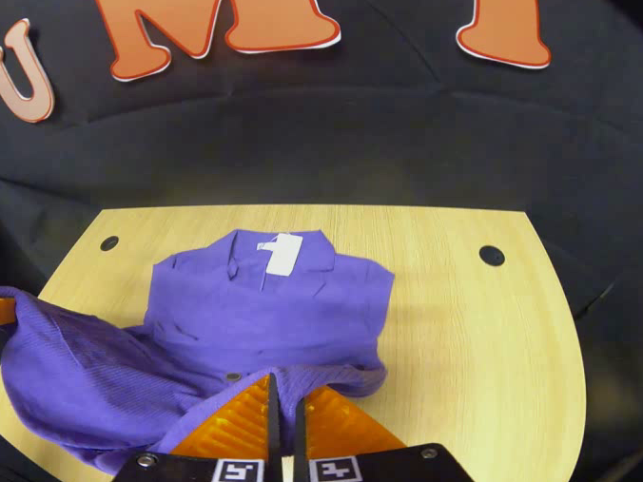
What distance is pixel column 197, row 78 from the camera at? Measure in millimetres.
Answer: 372 mm
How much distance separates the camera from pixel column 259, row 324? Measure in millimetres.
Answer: 423 mm
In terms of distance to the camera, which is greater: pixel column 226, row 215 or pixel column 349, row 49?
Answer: Pixel column 226, row 215
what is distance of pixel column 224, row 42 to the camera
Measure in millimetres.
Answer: 317 mm
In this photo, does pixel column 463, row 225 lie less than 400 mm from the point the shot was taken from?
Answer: No
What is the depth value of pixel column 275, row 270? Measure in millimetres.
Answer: 518 mm
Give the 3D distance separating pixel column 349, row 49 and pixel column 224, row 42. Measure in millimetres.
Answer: 168 mm
